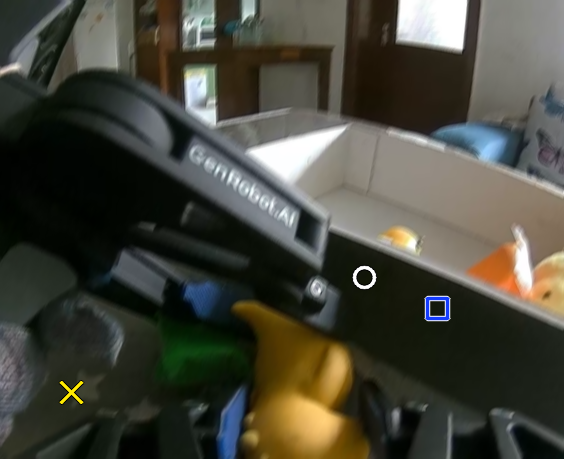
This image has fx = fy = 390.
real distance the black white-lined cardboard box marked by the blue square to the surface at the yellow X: 20 centimetres
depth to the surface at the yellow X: 18 centimetres
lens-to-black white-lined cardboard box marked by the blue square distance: 16 centimetres
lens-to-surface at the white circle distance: 19 centimetres
